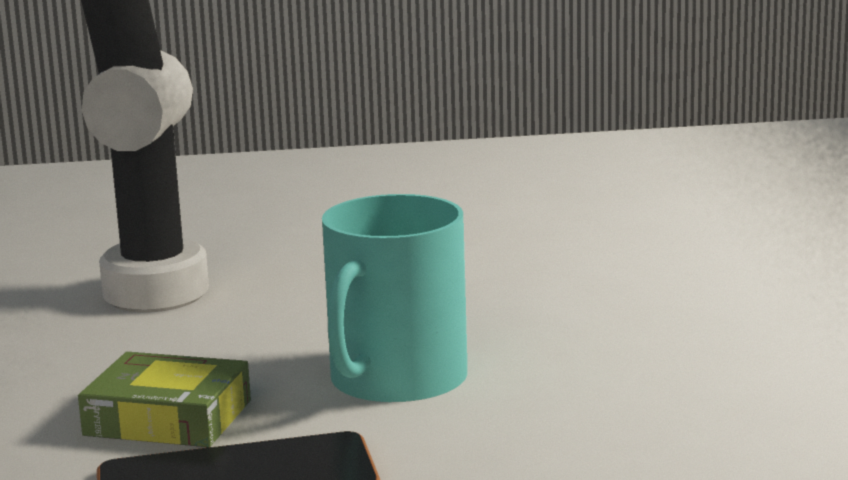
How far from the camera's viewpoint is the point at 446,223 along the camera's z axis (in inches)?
42.29

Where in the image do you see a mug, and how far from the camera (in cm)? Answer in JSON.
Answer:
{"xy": [395, 296], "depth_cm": 101.6}

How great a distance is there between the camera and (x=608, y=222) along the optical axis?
1366 millimetres

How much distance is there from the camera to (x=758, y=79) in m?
3.45

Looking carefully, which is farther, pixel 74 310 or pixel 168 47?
pixel 168 47

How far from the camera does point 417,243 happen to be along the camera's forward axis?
3.307ft

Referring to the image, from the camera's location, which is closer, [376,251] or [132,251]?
[376,251]

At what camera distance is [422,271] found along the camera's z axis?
1015 mm

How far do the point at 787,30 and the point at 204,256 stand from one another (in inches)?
96.14

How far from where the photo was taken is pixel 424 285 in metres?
1.02

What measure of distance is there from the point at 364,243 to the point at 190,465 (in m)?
0.17

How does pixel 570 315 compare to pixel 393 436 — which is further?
pixel 570 315

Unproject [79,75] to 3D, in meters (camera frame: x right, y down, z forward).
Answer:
(-0.643, -0.307, 3.056)

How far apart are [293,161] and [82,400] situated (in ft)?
1.99

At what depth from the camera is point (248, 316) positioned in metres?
1.19

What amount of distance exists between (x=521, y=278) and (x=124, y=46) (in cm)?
34.2

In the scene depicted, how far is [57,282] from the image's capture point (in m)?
1.27

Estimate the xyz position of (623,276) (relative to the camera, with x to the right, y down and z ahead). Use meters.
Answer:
(0.151, 0.028, 1.243)
